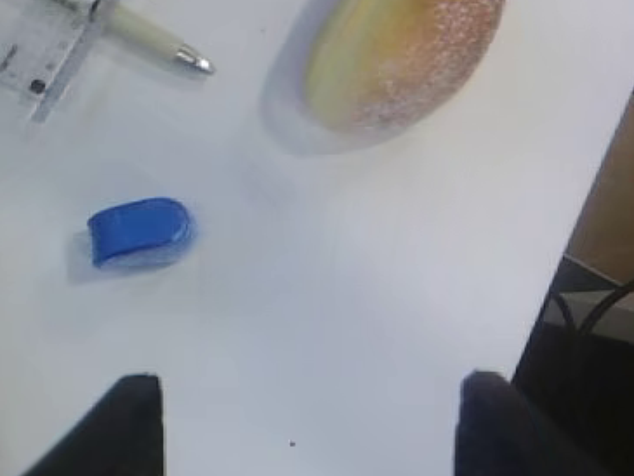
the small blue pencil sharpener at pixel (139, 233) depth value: 12.1 inches
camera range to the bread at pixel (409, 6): 12.6 inches
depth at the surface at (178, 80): 14.1 inches
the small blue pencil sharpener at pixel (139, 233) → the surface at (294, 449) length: 4.1 inches
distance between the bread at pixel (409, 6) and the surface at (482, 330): 5.3 inches
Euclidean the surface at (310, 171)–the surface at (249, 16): 2.9 inches
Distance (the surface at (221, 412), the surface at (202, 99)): 5.1 inches
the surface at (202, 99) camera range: 14.1 inches
